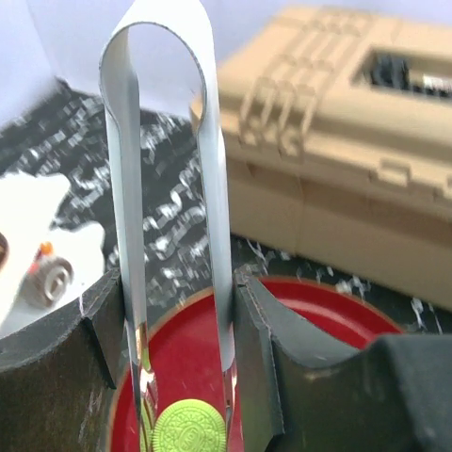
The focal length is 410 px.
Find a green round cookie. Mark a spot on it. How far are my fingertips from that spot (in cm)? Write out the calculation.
Where the fingertips would meet: pixel (178, 278), depth ≈ 14.9 cm
Green round cookie: pixel (189, 426), depth ≈ 18.9 cm
Forward = object depth - fingertip depth = 18.9 - 14.9 = 4.0 cm
Right of the fingertips ≈ 0.3 cm
Down from the fingertips ≈ 7.3 cm
Distance = √(forward² + right² + down²) = √(4.0² + 0.3² + 7.3²) = 8.3 cm
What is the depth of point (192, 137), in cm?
69.9
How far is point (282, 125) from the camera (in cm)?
36.1
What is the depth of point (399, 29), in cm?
43.8
